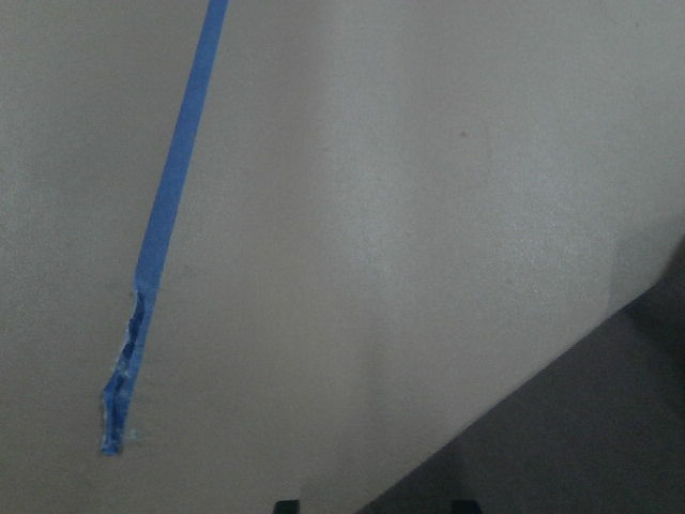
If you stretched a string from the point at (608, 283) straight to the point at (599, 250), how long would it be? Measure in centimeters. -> I'd say 1.5cm.
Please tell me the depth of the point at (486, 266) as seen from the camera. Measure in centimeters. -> 19.5cm.
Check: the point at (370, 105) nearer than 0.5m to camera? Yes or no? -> yes
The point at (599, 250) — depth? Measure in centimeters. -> Around 20.1cm.
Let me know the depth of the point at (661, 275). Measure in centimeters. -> Close to 19.7cm.
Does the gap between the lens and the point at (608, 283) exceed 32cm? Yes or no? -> no
